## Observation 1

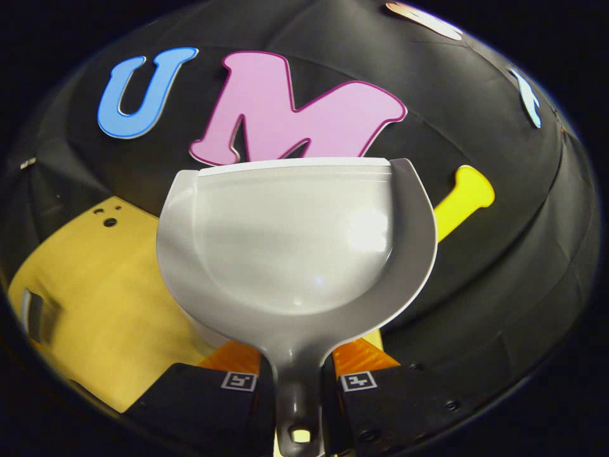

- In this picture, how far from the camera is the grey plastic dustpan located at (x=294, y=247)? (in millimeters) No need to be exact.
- 152 mm
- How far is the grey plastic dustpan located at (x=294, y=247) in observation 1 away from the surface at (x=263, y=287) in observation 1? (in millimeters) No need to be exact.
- 42 mm
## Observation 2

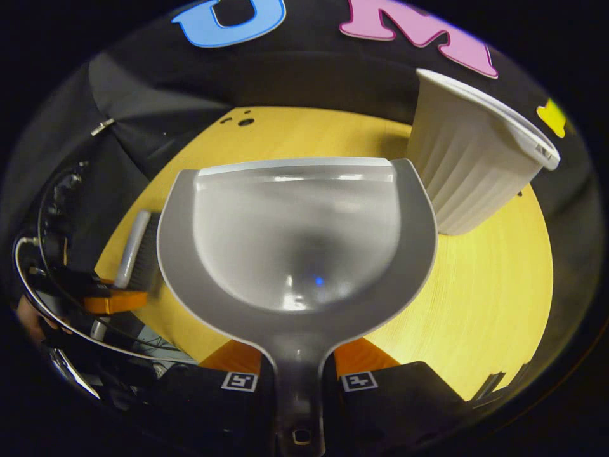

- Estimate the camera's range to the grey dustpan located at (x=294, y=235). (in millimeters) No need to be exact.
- 148 mm
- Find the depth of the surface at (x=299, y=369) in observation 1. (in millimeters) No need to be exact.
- 79 mm
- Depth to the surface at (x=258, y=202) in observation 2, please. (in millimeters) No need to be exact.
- 155 mm
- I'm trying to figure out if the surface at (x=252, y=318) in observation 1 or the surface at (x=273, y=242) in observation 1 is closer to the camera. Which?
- The surface at (x=252, y=318) in observation 1
